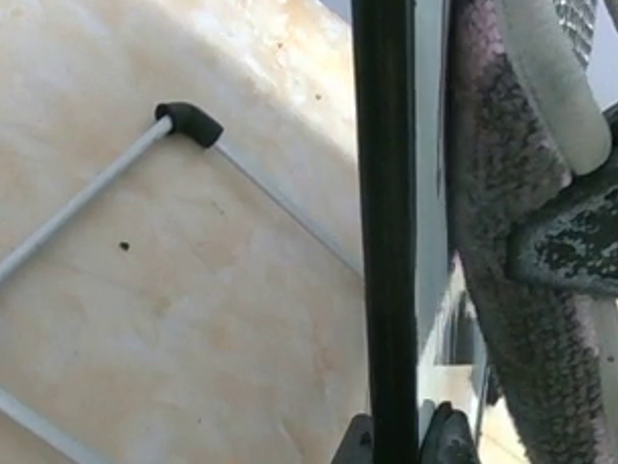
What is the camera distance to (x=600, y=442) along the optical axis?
0.458ft

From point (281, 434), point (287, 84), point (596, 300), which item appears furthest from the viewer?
point (287, 84)

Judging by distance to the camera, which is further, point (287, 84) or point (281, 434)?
point (287, 84)

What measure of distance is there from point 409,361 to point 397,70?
0.03 metres

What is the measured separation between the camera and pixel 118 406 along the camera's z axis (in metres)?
0.24

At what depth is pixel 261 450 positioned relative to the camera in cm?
26.0

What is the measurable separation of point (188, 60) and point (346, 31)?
0.470ft

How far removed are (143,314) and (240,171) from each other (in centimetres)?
9.2

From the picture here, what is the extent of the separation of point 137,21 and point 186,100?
39 mm

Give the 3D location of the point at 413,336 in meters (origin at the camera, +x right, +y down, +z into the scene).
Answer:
(0.012, 0.012, 0.098)

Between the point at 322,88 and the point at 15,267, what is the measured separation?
21.3 cm

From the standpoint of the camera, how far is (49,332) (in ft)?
0.78

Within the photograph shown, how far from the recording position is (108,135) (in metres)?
0.30

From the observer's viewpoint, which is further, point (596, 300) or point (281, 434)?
point (281, 434)

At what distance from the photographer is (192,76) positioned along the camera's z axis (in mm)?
359

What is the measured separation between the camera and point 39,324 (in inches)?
9.39

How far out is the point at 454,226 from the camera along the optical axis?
0.448ft

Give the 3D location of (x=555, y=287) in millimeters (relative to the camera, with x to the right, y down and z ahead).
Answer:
(39, 9, 135)

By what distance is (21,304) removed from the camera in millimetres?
239

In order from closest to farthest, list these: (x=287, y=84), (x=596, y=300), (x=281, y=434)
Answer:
1. (x=596, y=300)
2. (x=281, y=434)
3. (x=287, y=84)

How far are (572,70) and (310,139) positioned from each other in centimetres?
27.2

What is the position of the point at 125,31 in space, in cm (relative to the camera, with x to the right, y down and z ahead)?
(-6.8, -7.4, 34.8)
